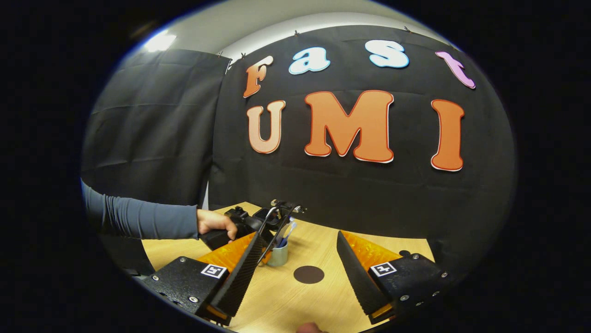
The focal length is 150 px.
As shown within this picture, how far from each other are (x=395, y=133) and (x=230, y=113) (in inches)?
35.71

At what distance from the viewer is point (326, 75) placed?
486 millimetres

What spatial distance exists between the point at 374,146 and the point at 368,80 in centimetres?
29.1

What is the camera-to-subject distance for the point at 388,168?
1.430ft

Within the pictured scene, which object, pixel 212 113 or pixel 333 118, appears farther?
pixel 212 113

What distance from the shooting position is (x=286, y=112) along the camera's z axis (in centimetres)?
62.3

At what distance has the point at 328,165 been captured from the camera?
562mm

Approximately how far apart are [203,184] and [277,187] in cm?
55.8

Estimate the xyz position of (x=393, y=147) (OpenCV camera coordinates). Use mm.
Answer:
(319, -89, 412)

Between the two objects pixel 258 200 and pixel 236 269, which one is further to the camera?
pixel 258 200

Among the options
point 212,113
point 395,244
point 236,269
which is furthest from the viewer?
point 212,113

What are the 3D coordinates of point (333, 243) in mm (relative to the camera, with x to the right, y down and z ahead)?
(137, 316, 496)

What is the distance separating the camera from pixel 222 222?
0.234 m

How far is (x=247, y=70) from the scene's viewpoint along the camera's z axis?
0.750 meters

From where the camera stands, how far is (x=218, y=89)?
78.8 centimetres

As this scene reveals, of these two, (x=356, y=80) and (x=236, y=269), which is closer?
(x=236, y=269)

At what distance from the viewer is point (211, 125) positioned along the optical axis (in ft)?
2.681

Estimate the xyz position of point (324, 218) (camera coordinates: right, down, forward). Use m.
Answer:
(0.119, 0.238, 0.619)

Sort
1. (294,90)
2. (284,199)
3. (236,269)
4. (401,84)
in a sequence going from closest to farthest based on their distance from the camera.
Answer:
(236,269)
(401,84)
(294,90)
(284,199)

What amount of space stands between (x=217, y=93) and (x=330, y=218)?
113.2cm

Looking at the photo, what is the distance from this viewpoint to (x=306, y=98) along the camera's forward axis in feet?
1.809

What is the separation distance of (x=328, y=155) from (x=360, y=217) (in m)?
0.309

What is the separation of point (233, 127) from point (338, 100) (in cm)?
65.6
